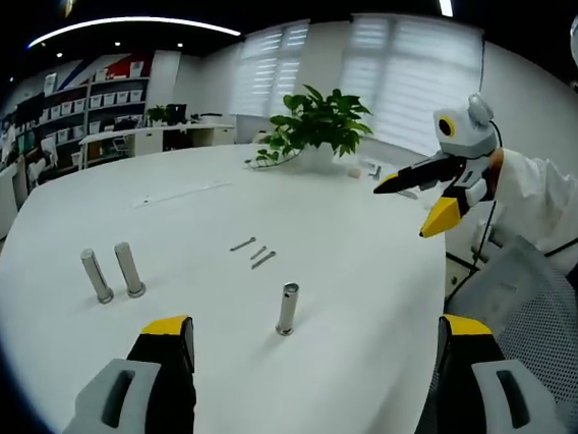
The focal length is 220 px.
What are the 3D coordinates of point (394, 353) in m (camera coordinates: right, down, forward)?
(0.113, 0.150, 0.180)

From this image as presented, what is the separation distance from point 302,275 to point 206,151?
915mm

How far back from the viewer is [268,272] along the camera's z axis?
11.22 inches

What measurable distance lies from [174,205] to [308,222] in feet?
0.965

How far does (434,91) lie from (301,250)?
236.6 centimetres

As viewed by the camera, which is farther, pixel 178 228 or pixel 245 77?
pixel 245 77

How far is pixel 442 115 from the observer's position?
0.621ft

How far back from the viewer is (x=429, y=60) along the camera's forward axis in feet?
4.838

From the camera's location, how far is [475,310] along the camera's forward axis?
18.7 centimetres

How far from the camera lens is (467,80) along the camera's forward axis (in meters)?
1.291

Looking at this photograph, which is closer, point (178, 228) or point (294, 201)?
point (178, 228)

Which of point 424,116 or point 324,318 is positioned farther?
point 424,116

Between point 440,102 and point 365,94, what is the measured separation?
85.9cm

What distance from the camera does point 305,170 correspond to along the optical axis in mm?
863

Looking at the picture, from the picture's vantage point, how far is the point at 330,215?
0.490m

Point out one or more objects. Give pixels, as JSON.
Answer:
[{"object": "mesh chair", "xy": [523, 314]}]

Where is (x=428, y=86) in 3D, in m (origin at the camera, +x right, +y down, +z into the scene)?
(1.422, -1.419, 1.594)

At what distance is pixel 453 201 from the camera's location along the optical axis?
0.513 ft
